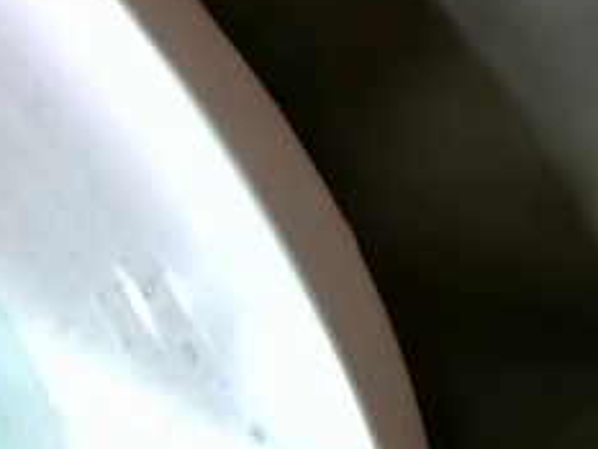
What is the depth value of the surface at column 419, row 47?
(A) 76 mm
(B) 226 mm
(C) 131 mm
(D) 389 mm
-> (A)
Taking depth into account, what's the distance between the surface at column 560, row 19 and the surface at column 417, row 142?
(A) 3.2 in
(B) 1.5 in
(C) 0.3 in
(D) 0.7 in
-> (D)
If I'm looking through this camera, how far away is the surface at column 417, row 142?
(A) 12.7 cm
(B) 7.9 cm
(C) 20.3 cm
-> (B)
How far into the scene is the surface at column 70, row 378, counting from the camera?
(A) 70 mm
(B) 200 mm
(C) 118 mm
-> (C)
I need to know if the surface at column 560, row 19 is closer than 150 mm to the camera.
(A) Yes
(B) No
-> (A)
